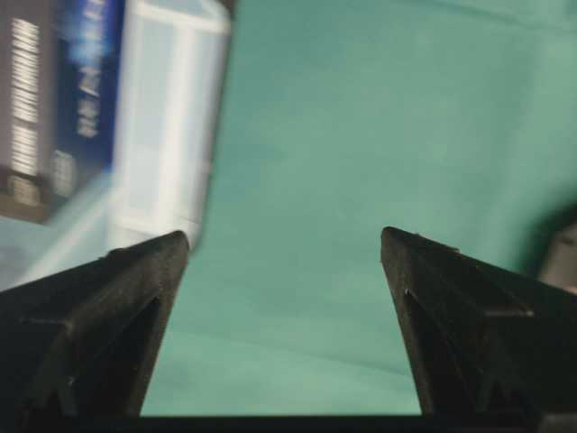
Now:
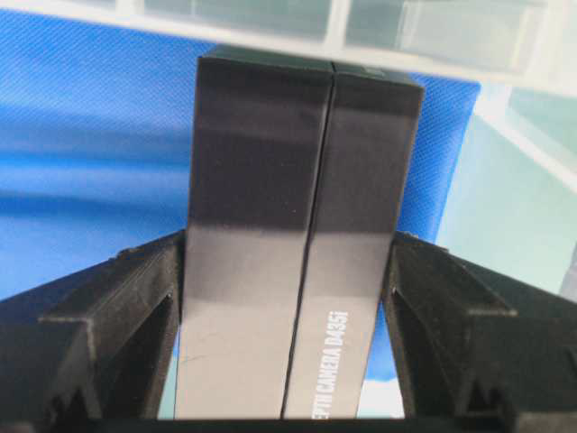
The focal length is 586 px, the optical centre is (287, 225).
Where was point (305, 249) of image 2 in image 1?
out of view
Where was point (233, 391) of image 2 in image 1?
out of view
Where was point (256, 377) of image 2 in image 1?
out of view
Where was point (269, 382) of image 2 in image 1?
out of view
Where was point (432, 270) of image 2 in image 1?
on the gripper
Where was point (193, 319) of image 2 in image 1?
out of view
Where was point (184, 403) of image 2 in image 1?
out of view
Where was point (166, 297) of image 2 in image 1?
on the gripper
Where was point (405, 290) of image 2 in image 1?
on the gripper
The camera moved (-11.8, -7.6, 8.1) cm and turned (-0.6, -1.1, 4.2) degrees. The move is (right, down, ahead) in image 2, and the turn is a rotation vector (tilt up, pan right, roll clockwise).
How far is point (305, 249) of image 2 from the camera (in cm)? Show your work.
Match in image 1: out of view, so can't triangulate
Depth ~ 14.2 cm
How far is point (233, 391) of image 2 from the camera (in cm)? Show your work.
Match in image 1: out of view, so can't triangulate
Depth ~ 16.0 cm
